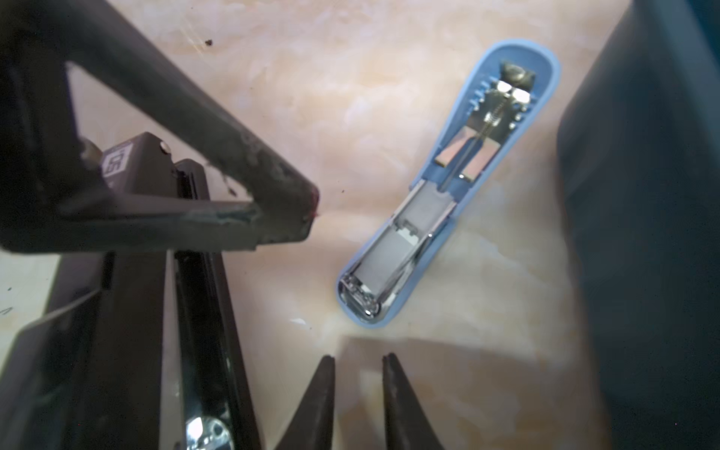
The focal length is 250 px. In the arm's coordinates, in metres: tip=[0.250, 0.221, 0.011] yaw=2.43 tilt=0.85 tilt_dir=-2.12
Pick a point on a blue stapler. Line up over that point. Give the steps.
Blue stapler: at (432, 202)
Spot straight below the gripper: (358, 367)
Error right in the image ≈ 0.033 m
Error up in the image ≈ 0.058 m
Image right, in the arm's axes = (cos(yaw), sin(yaw)) = (cos(2.43), sin(2.43)) = (-0.757, 0.653)
Image up, in the arm's axes = (-sin(yaw), cos(yaw)) = (-0.653, -0.757)
Move = error right × image right + error up × image up = 0.033 × (-0.757, 0.653) + 0.058 × (-0.653, -0.757) = (-0.063, -0.022) m
Goal = tip + move = (0.250, 0.221) + (-0.063, -0.022) = (0.187, 0.199) m
Length of the move = √((-0.063)² + (-0.022)²) = 0.067 m
Lined up before the move (within 0.02 m)? 0.067 ≥ 0.02, so no
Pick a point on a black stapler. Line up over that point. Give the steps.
Black stapler: at (136, 303)
Spot straight below the gripper: (358, 367)
Error right in the image ≈ -0.062 m
Error up in the image ≈ 0.019 m
Image right, in the arm's axes = (cos(yaw), sin(yaw)) = (cos(2.43), sin(2.43)) = (-0.757, 0.653)
Image up, in the arm's axes = (-sin(yaw), cos(yaw)) = (-0.653, -0.757)
Move = error right × image right + error up × image up = -0.062 × (-0.757, 0.653) + 0.019 × (-0.653, -0.757) = (0.035, -0.055) m
Goal = tip + move = (0.250, 0.221) + (0.035, -0.055) = (0.285, 0.166) m
Length of the move = √(0.035² + (-0.055)²) = 0.065 m
Lined up before the move (within 0.02 m)? 0.065 ≥ 0.02, so no
